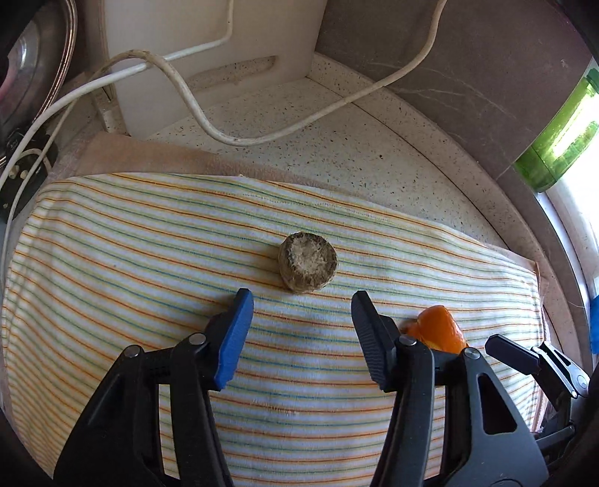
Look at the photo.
Input: Is the part of the striped cloth at x=149, y=239 lost if only the left half of the frame is kept?
Output: no
Input: Suppose the peel and a cup placed at the exact middle of the image trade positions. Which way does the cup travel, right or left?
Output: right
Input: Turn this picture through a full turn: is the striped cloth at x=149, y=239 then on the right or left of it?
Output: left
